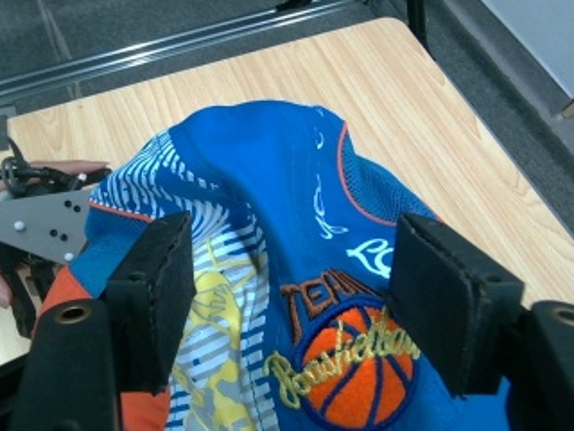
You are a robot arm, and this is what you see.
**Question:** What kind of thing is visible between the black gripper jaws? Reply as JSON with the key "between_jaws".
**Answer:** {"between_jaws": "fabric or clothing"}

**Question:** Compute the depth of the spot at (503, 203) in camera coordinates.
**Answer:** 0.455 m

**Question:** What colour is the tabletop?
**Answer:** Light wood, pale tan

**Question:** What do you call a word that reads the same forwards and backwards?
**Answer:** A palindrome

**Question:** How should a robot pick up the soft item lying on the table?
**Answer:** Pinch a fold gently, lift slowly

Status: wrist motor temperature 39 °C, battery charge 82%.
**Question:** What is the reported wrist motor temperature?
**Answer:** 39 °C

